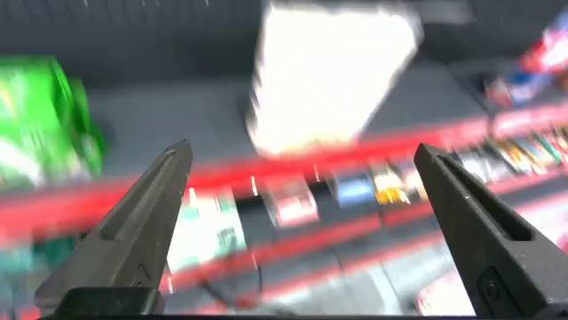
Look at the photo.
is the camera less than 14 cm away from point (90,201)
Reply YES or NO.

NO.

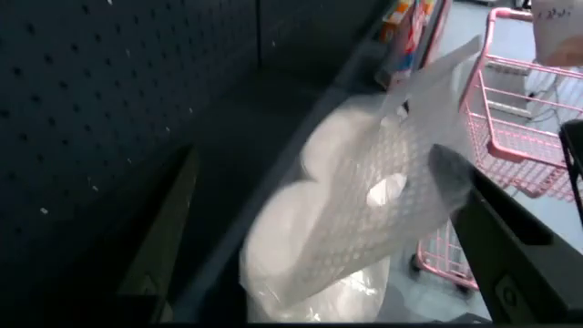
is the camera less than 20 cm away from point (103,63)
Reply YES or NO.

NO.

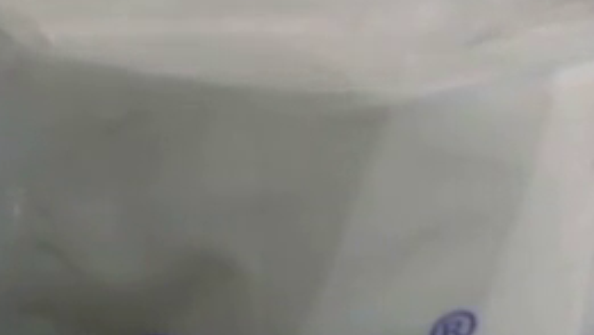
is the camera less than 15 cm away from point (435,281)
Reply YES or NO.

YES.

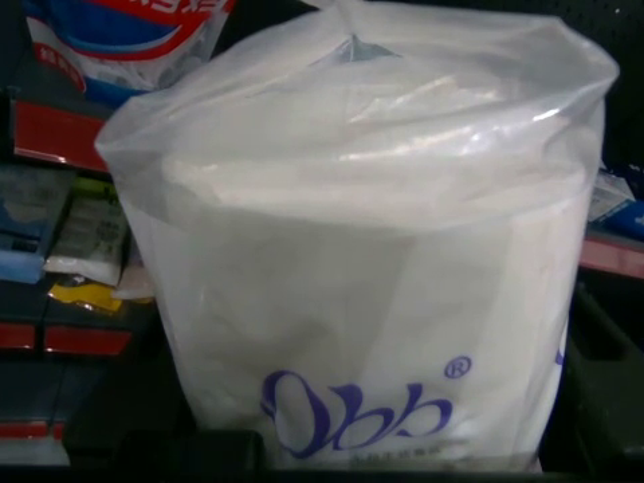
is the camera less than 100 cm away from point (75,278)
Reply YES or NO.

YES.

